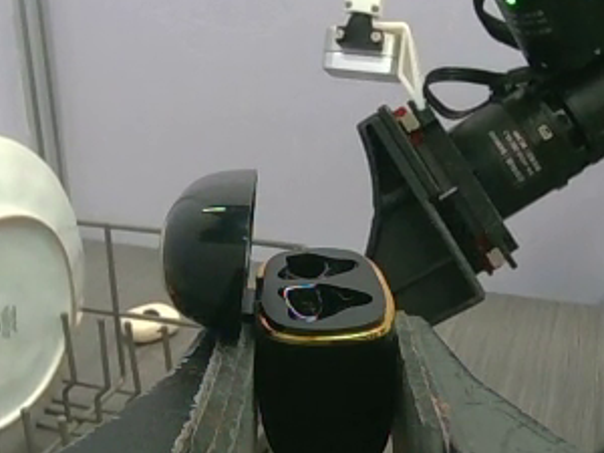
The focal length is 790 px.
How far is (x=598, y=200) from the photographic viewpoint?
0.799m

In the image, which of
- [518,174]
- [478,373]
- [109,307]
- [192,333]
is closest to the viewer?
[518,174]

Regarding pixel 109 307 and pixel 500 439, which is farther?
pixel 109 307

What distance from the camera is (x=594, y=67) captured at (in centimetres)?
36.7

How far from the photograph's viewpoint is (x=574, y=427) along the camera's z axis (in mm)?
586

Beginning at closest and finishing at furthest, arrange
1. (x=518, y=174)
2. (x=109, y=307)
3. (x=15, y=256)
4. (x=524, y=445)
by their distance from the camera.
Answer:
1. (x=524, y=445)
2. (x=518, y=174)
3. (x=15, y=256)
4. (x=109, y=307)

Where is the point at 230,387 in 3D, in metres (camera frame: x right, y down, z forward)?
(-0.009, 0.021, 0.105)

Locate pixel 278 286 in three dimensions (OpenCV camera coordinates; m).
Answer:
(-0.004, 0.010, 0.137)

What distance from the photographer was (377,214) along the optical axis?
0.373m

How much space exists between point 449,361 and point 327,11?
772mm

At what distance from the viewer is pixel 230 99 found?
920 mm

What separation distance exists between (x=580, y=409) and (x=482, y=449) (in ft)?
1.899

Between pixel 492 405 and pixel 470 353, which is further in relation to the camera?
pixel 470 353

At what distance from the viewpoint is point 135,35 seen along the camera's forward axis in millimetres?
948

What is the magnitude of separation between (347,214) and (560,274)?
24.4 cm

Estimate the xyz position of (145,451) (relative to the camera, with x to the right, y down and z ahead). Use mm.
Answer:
(-16, 23, 83)

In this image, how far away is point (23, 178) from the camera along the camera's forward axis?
1.582ft

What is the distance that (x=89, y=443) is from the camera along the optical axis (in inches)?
3.39

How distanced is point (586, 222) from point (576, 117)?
471 mm

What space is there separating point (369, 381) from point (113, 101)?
911mm

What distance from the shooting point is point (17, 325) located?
0.477 meters

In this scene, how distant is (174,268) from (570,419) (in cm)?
54.3

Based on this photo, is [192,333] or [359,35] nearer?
[359,35]
